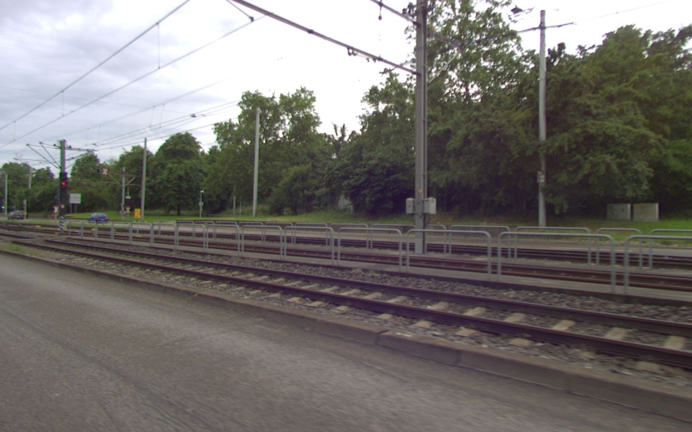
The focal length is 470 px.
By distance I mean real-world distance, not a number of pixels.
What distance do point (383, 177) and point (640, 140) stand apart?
15.8 meters

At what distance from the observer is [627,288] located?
713 cm

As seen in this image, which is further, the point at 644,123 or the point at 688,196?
the point at 688,196

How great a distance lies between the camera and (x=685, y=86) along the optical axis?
30.3 metres

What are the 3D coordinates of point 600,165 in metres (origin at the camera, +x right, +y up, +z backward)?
(11.89, 2.29, -21.64)

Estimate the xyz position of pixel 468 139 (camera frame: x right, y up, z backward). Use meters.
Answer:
(6.71, 4.06, -25.58)

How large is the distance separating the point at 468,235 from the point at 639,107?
12.3m

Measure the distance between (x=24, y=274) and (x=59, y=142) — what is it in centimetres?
3892

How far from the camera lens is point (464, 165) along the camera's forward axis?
26899 millimetres

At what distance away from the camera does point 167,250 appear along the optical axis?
17.2 meters

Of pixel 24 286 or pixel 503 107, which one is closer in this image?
pixel 24 286

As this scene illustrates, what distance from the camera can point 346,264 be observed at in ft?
37.2

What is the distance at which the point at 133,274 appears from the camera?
30.9 ft

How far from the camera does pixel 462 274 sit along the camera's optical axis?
9.09 metres

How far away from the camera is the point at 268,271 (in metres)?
11.5

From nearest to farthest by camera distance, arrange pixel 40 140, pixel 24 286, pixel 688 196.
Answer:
pixel 24 286 → pixel 688 196 → pixel 40 140

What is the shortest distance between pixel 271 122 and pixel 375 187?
91.8 ft

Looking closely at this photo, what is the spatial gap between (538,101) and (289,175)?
85.6 ft

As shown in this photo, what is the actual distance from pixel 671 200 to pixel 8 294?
39513 millimetres

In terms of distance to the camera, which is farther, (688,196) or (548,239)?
(688,196)

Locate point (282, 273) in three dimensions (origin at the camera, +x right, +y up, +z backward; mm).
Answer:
(-1452, -1288, -11052)

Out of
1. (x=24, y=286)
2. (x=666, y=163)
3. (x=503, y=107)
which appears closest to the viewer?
(x=24, y=286)

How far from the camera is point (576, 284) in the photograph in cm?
761
